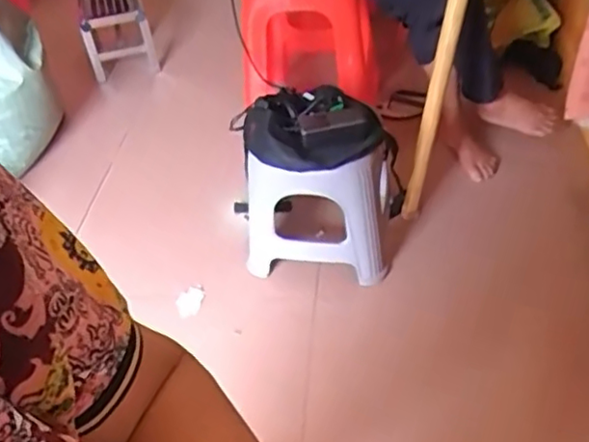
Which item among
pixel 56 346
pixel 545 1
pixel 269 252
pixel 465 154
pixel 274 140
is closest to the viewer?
pixel 56 346

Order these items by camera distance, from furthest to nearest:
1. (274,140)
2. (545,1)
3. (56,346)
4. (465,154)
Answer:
(545,1)
(465,154)
(274,140)
(56,346)

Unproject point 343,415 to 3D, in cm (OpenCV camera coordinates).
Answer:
(11.6, 45.7, 146.8)

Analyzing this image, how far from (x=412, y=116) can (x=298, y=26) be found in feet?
1.309

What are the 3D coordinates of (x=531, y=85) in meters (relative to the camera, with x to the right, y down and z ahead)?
(0.776, -0.443, 2.011)

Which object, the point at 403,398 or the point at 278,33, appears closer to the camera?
the point at 403,398

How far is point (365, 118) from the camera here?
3.941 feet

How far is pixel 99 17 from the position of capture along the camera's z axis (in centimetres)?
186.5

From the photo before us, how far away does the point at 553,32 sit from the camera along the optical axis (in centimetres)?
183.6

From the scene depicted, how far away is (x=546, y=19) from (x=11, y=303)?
73.57 inches

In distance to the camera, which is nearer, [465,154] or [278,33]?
[465,154]

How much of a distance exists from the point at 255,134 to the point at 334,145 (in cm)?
15.5

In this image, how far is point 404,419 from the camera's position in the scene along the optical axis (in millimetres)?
1394

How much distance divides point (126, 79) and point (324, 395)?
118.0cm

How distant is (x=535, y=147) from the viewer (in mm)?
1659

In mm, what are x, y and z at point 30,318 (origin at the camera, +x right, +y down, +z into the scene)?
(-100, 37, 243)

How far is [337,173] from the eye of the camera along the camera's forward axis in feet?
3.887

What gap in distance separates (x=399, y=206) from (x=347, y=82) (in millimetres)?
347

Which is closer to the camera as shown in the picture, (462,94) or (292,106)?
(292,106)

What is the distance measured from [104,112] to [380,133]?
3.885 ft

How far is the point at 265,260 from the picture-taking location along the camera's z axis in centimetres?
138.7

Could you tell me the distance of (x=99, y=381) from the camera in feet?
0.938

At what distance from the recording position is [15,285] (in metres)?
0.241
